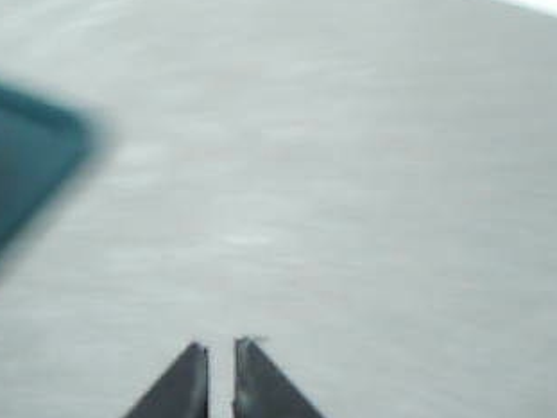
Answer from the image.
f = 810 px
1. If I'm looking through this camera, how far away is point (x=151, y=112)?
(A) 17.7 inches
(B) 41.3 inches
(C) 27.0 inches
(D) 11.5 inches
A
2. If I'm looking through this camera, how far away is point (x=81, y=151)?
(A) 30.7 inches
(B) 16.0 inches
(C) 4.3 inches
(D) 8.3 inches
B
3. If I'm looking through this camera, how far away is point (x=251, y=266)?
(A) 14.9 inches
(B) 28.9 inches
A
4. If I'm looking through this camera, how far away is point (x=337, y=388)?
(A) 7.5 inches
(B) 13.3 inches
B
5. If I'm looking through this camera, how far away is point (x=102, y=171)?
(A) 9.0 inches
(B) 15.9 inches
B
